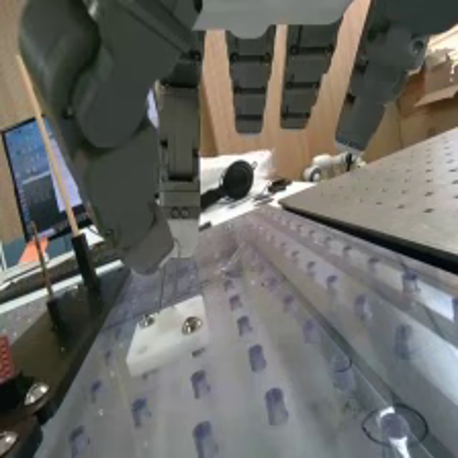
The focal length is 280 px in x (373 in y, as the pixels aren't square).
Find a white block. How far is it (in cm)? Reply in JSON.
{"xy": [164, 342], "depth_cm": 13.4}
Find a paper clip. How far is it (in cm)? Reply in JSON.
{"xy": [162, 285], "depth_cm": 23.2}
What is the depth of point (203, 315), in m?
0.15
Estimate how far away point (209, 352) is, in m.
0.13
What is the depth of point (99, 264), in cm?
77.5
